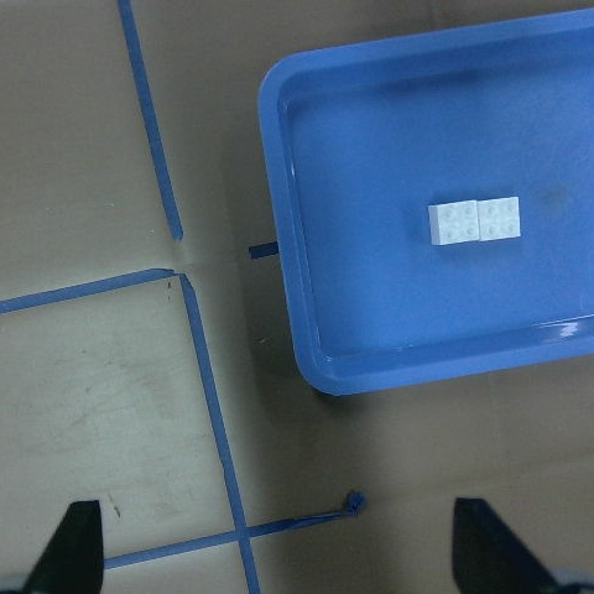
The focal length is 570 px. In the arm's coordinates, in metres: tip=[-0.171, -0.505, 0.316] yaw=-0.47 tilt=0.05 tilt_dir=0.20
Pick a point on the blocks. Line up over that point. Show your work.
Blocks: pixel (474, 223)
Where the gripper would land: (238, 336)
Offset right in the picture: about 0.190 m
Offset up in the picture: about 0.089 m
Picture right, in the arm's axes = (cos(yaw), sin(yaw)) = (cos(-0.47), sin(-0.47)) = (0.892, -0.453)
Picture up, in the arm's axes = (-sin(yaw), cos(yaw)) = (0.453, 0.892)
Move = offset right * picture right + offset up * picture up = 0.190 * (0.892, -0.453) + 0.089 * (0.453, 0.892) = (0.210, -0.007) m
Goal = tip + move = (-0.171, -0.505) + (0.210, -0.007) = (0.039, -0.512) m
Length of the move = sqrt(0.210^2 + (-0.007)^2) = 0.210 m
Lined up to begin with (within 0.02 m)? 0.210 >= 0.02, so no
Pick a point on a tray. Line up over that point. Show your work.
Tray: pixel (395, 311)
Where the gripper would land: (238, 336)
Offset right in the picture: about 0.133 m
Offset up in the picture: about 0.017 m
Picture right, in the arm's axes = (cos(yaw), sin(yaw)) = (cos(-0.47), sin(-0.47)) = (0.892, -0.453)
Picture up, in the arm's axes = (-sin(yaw), cos(yaw)) = (0.453, 0.892)
Move = offset right * picture right + offset up * picture up = 0.133 * (0.892, -0.453) + 0.017 * (0.453, 0.892) = (0.126, -0.045) m
Goal = tip + move = (-0.171, -0.505) + (0.126, -0.045) = (-0.045, -0.550) m
Length of the move = sqrt(0.126^2 + (-0.045)^2) = 0.134 m
Lined up to begin with (within 0.02 m)? 0.134 >= 0.02, so no
